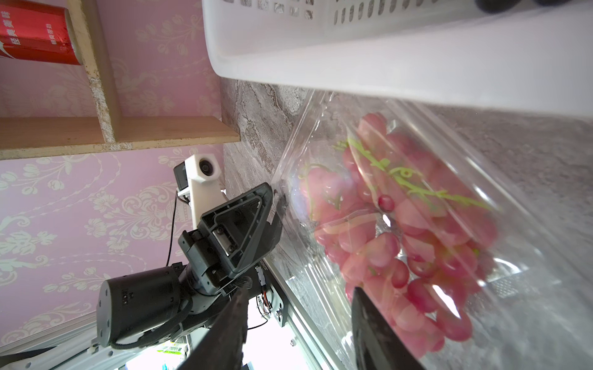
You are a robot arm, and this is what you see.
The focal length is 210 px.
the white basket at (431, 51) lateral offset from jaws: right: 1.1 inches
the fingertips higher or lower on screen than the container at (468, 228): lower
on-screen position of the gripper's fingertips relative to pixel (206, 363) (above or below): above
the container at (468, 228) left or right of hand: right
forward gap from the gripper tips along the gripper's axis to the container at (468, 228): 1.7 inches
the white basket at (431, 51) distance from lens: 1.8 inches
